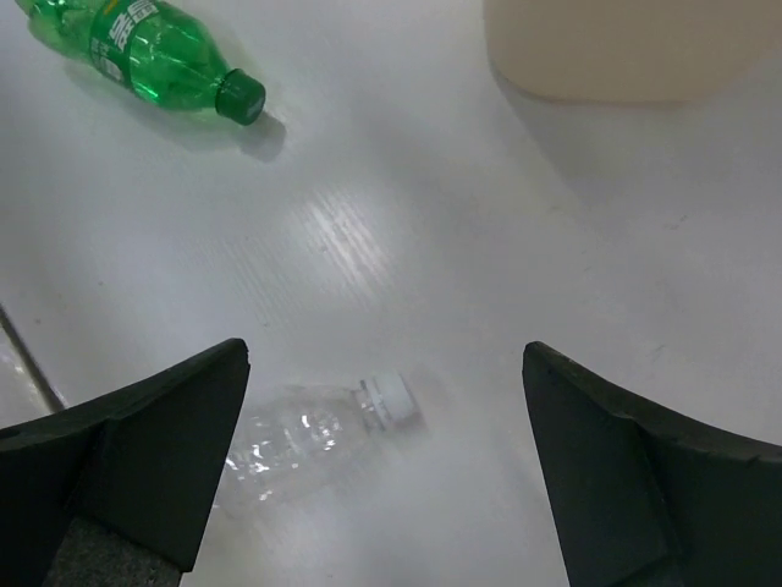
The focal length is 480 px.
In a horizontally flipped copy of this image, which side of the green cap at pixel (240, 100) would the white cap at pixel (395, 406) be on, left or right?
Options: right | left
left
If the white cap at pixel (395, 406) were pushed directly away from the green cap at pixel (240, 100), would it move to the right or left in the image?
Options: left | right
right
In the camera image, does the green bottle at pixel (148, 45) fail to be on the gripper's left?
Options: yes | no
no
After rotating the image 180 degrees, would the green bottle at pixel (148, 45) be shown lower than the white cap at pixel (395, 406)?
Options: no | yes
yes
